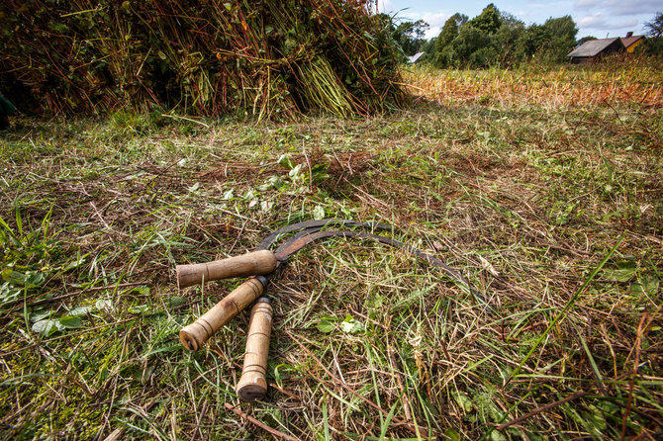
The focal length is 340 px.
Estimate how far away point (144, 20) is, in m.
0.64
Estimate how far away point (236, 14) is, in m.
0.62
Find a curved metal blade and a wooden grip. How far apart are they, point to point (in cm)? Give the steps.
Curved metal blade: pixel (428, 259), depth ≈ 42.8 cm
Wooden grip: pixel (256, 354), depth ≈ 38.1 cm
Difference across the image ≈ 22.8 cm
Depth difference = 42.8 − 38.1 = 4.7 cm
Total distance = √(difference across the image² + depth difference²) = √(22.8² + 4.7²) = 23.3 cm
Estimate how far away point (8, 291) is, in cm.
40.2
